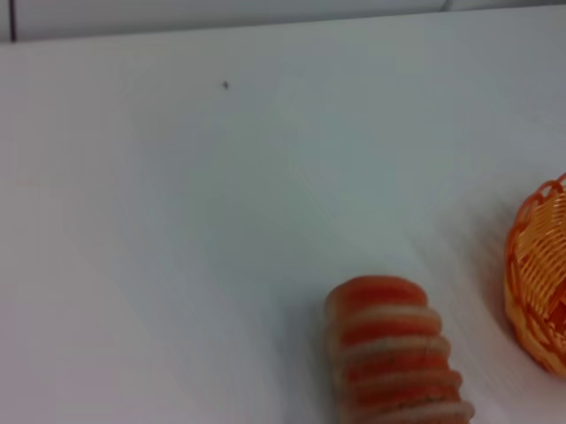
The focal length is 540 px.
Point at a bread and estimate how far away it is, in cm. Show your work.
Pixel: (393, 352)
Opposite edges: (327, 349), (449, 349)
Apparent size = 449 - 327 = 122 px
Actual size ≈ 5.7 cm
Depth = focal length · actual size / apparent size = 540 · 5.7 / 122 = 25.2 cm
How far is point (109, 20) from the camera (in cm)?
36.4
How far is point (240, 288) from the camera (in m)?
0.29
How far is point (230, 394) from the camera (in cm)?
25.3
